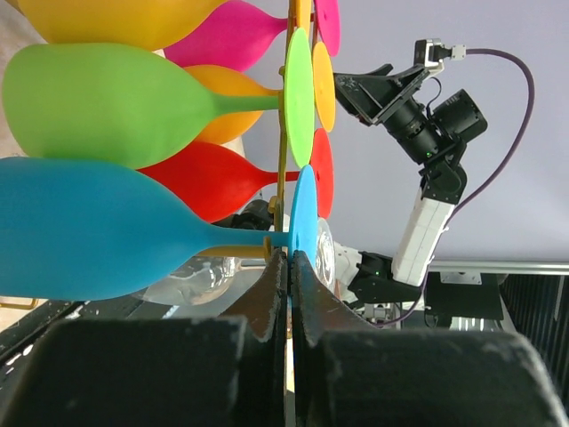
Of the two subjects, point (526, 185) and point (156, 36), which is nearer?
point (156, 36)

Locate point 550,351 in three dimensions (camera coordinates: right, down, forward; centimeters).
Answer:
(292.3, 153.9, 383.8)

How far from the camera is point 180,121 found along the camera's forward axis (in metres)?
0.19

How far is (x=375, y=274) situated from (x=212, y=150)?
0.46 m

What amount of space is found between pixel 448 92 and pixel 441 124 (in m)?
0.33

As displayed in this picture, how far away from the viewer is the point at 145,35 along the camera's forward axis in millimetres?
207

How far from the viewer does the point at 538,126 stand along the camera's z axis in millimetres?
777

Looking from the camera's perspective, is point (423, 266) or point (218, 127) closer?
point (218, 127)

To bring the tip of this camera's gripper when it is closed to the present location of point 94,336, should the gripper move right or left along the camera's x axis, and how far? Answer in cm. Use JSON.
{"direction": "left", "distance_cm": 2.0}

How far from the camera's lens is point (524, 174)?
82.4cm

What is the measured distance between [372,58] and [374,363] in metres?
0.90

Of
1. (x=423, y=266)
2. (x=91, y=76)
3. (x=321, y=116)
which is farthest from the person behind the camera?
(x=423, y=266)

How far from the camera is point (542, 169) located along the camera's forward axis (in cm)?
80.9

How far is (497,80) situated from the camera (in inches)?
29.80

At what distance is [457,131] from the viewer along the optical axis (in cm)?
52.0

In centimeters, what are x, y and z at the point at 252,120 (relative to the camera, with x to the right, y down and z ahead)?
(-3.5, -9.1, 33.7)

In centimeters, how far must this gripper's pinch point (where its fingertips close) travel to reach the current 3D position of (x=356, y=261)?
55.3

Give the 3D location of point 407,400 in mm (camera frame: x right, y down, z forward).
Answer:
(10, 16, 30)

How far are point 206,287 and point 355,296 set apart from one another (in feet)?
1.50

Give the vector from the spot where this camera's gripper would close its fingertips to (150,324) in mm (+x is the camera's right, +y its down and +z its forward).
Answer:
(-15, -8, -115)

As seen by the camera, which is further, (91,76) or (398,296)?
(398,296)

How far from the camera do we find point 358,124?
2.898 feet

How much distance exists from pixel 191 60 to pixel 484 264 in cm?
89.6

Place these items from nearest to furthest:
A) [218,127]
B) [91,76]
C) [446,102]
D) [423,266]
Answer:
[91,76] → [218,127] → [446,102] → [423,266]

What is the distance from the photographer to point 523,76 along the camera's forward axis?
0.74 meters

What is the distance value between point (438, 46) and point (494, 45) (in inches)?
14.67

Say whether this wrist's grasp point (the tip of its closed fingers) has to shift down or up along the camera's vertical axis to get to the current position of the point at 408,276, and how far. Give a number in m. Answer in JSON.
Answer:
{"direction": "down", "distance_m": 0.096}
